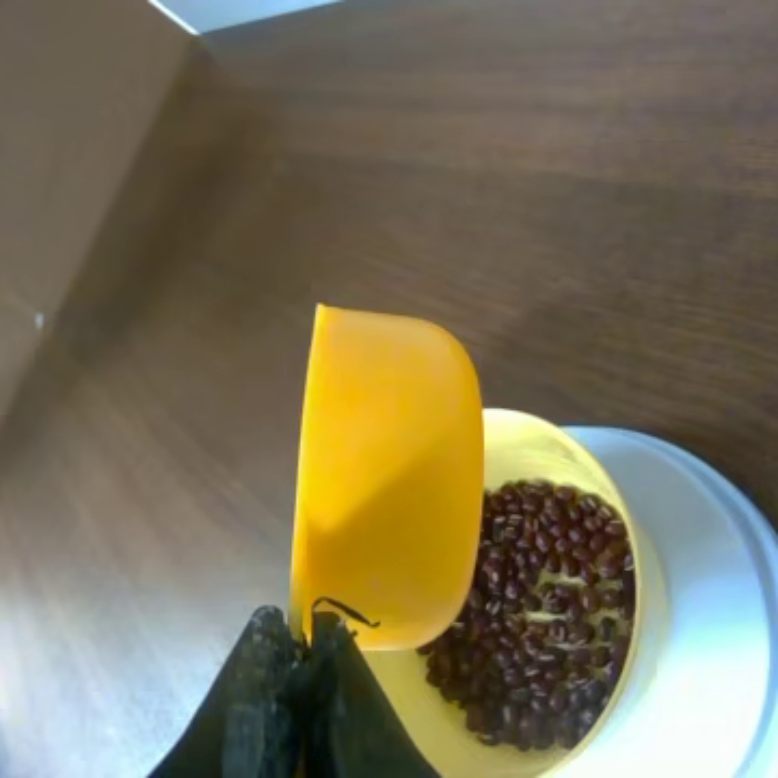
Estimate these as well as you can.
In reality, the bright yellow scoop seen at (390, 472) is 3 centimeters wide.
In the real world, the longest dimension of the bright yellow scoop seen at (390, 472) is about 6 centimeters.
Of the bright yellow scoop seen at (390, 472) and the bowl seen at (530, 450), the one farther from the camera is the bowl.
